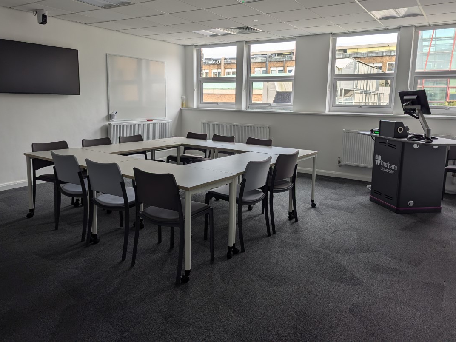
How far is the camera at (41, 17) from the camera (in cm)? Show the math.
Endpoints: (40, 9), (40, 24)
Physical span: about 21.2 cm
Span in pixels = 24 - 9 = 15 px
Focal length: about 350 px
Depth = focal length * physical span / span in pixels = 350 * 21.2 / 15 = 494.7 cm
